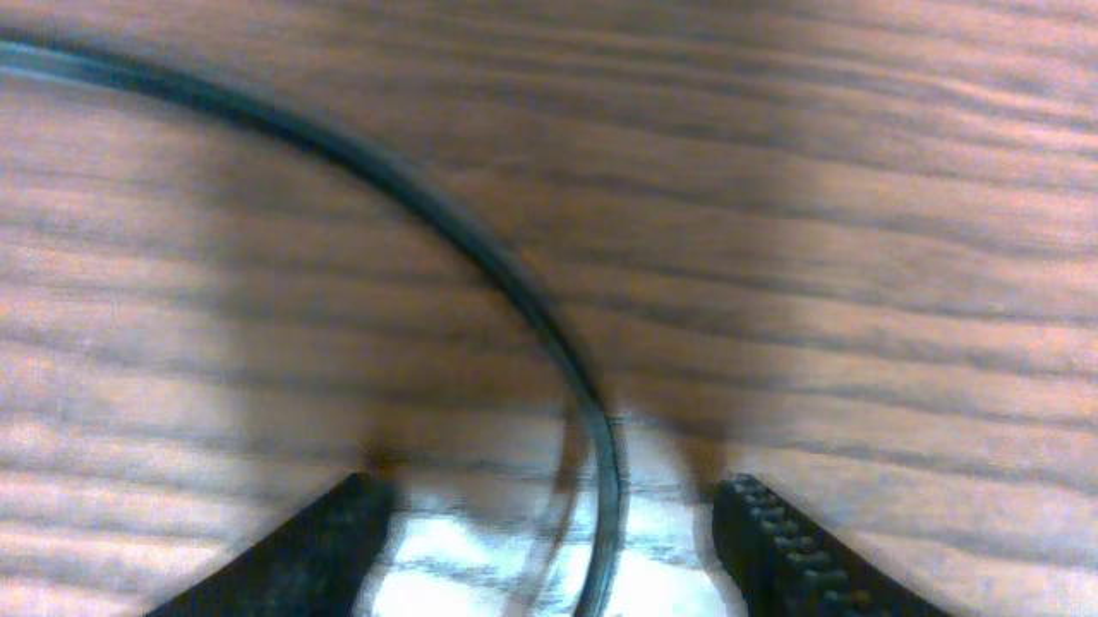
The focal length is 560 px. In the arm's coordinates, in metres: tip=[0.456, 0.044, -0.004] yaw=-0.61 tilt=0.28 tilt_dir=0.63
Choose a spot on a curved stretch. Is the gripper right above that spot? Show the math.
Curved stretch: at (36, 57)
Going straight down, the gripper lands at: (543, 486)
Offset right in the picture: about -0.076 m
Offset up in the picture: about 0.072 m
Picture right, in the arm's axes = (cos(yaw), sin(yaw)) = (cos(-0.61), sin(-0.61)) = (0.820, -0.573)
Picture up, in the arm's axes = (-sin(yaw), cos(yaw)) = (0.573, 0.820)
Move = offset right * picture right + offset up * picture up = -0.076 * (0.820, -0.573) + 0.072 * (0.573, 0.820) = (-0.021, 0.103) m
Goal = tip + move = (0.456, 0.044) + (-0.021, 0.103) = (0.435, 0.147) m
Distance to move = sqrt((-0.021)^2 + 0.103^2) = 0.105 m
Lined up (within 0.02 m)? 0.105 >= 0.02, so no
